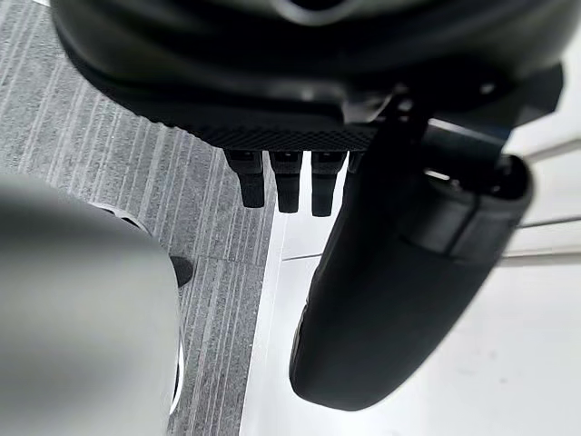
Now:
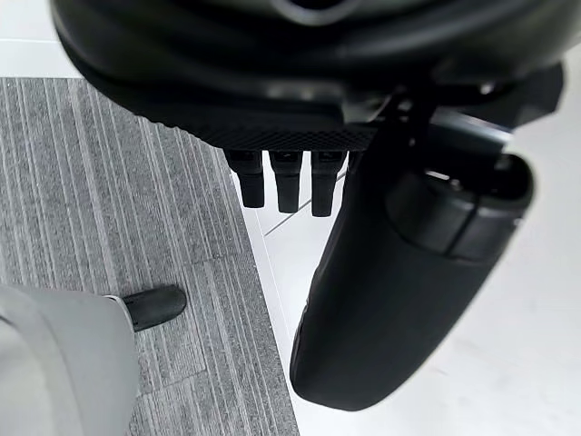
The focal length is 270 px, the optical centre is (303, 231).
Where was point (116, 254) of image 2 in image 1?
[148, 222]
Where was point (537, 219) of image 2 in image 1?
[540, 386]
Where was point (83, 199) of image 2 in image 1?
[144, 164]
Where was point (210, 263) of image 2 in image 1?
[223, 263]
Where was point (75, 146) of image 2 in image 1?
hidden
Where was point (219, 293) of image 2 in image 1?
[219, 294]
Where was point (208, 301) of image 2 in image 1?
[207, 296]
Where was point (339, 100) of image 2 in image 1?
on the gripper
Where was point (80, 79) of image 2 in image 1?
hidden
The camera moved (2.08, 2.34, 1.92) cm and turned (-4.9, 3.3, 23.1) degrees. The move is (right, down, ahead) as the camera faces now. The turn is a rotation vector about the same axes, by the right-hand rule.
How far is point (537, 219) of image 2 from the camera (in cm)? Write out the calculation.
Same point in image 1: (540, 386)
Lens distortion: small
With the camera's turn undone = (540, 386) rotated by (4.9, -3.3, -23.1) degrees = (541, 258)
Disparity in y = 258 - 219 = 39 px
Pixels from centre = 258 - 231 = 27 px
Depth = (focal length * move down - pixels from centre * move ahead) / disparity = (270 * 2.34 - 27 * 1.92) / 39 = (631.8 - 51.84) / 39 = 579.96 / 39 = 14.9 cm
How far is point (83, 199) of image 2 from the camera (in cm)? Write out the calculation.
Same point in image 1: (144, 164)
Lens distortion: small
With the camera's turn undone = (144, 164) rotated by (4.9, -3.3, -23.1) degrees = (101, 212)
Disparity in x = 101 - 83 = 18 px
Pixels from centre = 101 - 303 = -202 px
Depth = (focal length * move right - pixels from centre * move ahead) / disparity = (270 * 2.08 - (-202) * 1.92) / 18 = (561.6 - (-387.84)) / 18 = 949.44 / 18 = 52.7 cm
